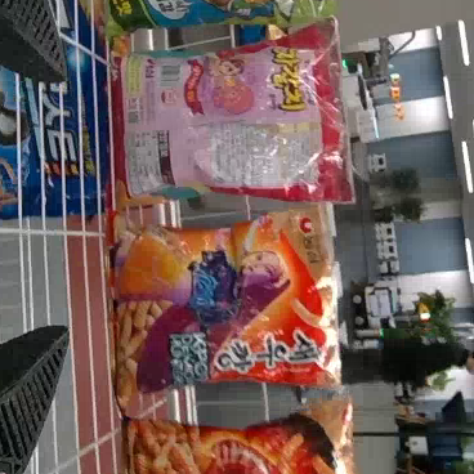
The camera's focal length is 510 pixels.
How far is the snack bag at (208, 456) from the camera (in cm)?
44.9
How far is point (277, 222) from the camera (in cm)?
45.9
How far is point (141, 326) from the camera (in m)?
0.415
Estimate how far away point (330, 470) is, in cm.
44.2
